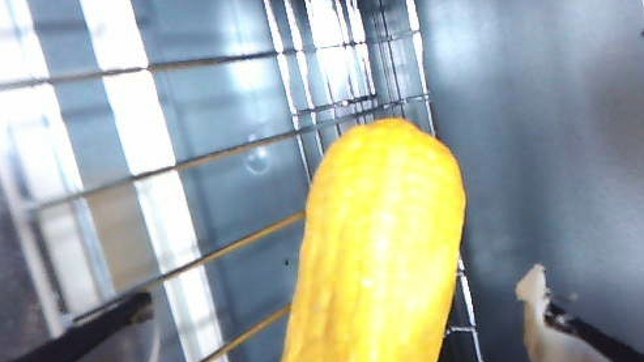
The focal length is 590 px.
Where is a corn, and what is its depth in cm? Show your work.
Pixel: (375, 303)
Opposite edges: (290, 307), (445, 336)
Apparent size = sqrt((445 - 290)**2 + (336 - 307)**2) = 158 px
Physical size ~ 4.2 cm
Distance = focal length * physical size / apparent size = 590 * 4.2 / 158 = 15.7 cm
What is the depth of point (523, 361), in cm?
32.8
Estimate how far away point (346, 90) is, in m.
0.29
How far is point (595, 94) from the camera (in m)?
0.27
